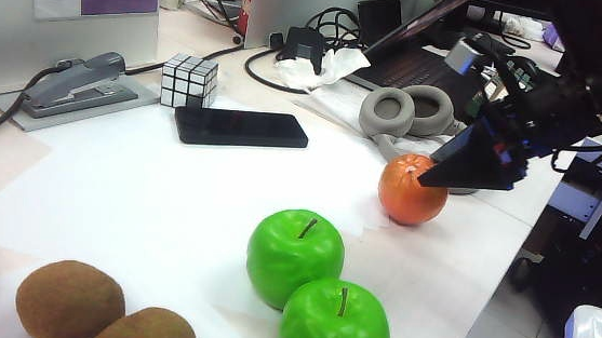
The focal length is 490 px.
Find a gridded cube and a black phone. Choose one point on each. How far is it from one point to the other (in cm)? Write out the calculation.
Gridded cube: at (188, 80), depth ≈ 64.6 cm
Black phone: at (241, 127), depth ≈ 63.8 cm
Gap across the image ≈ 9.5 cm
Depth gap = 64.6 - 63.8 = 0.8 cm
Straight-line distance = √(gap across the image² + depth gap²) = √(9.5² + 0.8²) = 9.5 cm
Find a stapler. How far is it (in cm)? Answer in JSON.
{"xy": [79, 82], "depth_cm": 58.6}
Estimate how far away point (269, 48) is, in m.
0.98
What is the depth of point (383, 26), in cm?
118.2
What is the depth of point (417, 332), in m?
0.42
